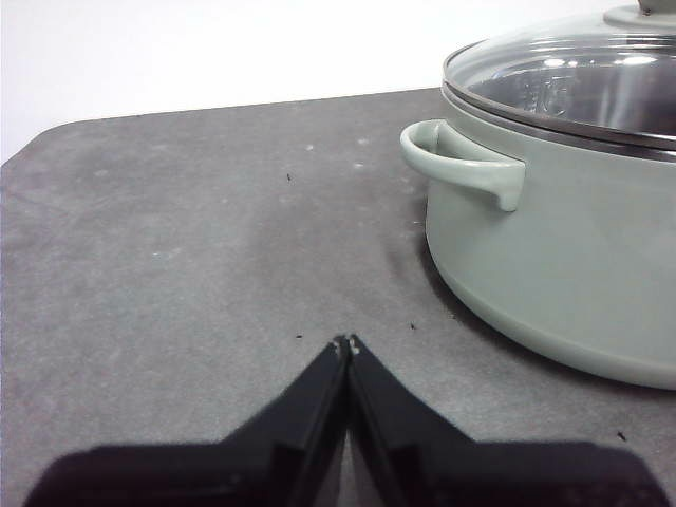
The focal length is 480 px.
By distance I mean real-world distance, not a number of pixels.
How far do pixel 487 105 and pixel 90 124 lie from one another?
26.17 inches

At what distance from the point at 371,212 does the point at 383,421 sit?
0.359 metres

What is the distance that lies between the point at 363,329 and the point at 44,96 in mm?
648

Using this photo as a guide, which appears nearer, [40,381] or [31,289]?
[40,381]

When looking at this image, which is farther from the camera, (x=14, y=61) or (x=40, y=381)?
(x=14, y=61)

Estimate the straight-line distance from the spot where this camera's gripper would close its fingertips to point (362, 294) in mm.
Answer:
207

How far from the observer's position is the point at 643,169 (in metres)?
0.184

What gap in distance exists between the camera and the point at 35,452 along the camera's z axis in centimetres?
24.6

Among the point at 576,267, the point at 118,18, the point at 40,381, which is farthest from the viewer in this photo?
the point at 118,18

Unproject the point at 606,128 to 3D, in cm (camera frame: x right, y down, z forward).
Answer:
(10.3, -5.0, 19.0)

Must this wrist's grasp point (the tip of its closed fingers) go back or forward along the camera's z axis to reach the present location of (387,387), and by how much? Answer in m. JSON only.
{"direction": "back", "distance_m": 0.034}

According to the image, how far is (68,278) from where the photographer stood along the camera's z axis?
374mm

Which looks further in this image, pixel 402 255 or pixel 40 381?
pixel 402 255

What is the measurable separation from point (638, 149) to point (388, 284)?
0.193m

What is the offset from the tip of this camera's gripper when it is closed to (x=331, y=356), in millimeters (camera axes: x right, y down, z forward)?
(-3, -2, -18)

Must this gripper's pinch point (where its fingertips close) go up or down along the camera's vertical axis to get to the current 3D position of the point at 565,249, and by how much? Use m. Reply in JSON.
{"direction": "up", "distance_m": 0.029}

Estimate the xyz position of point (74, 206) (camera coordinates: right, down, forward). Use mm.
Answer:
(-269, -47, 477)

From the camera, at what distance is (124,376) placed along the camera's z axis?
28.6cm

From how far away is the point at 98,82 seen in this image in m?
0.698

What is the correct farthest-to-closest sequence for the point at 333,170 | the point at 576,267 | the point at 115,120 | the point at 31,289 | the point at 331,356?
the point at 115,120
the point at 333,170
the point at 31,289
the point at 576,267
the point at 331,356

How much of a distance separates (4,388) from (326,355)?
0.866ft

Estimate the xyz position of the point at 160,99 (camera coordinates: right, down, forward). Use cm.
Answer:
(-28.0, -23.3, 72.6)

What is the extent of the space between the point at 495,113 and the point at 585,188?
5.5 cm

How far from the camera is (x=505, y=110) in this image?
0.726 ft

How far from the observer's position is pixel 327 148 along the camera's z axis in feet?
1.898

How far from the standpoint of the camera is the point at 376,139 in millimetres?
593

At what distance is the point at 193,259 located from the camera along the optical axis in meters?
0.388
